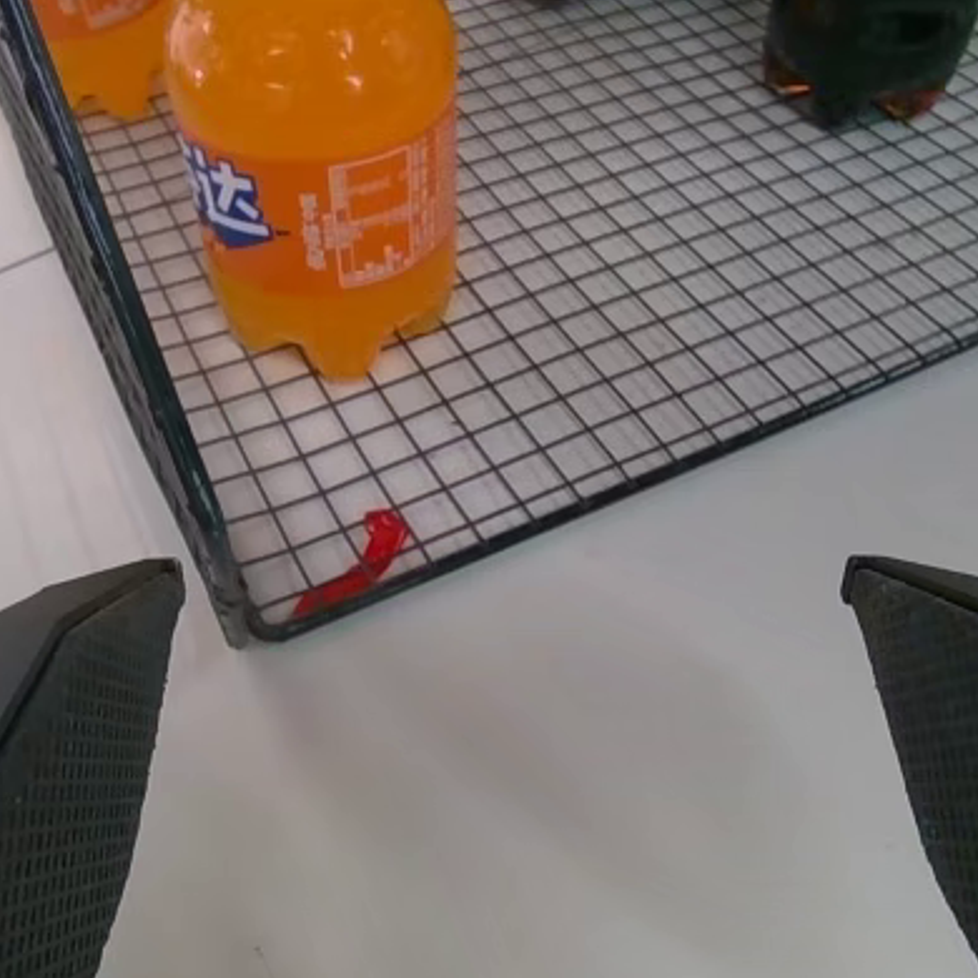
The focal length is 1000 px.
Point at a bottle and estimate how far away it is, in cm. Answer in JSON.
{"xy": [309, 41], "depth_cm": 18.5}
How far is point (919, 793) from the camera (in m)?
0.09
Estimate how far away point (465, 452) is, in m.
0.23
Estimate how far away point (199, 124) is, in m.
0.20
